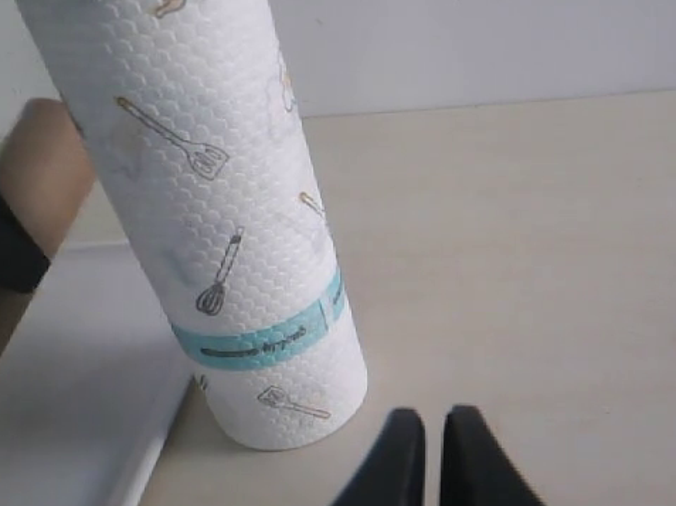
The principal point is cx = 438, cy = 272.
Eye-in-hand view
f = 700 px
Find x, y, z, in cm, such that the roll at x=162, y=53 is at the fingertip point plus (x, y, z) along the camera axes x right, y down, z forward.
-8.8, -10.2, 10.6

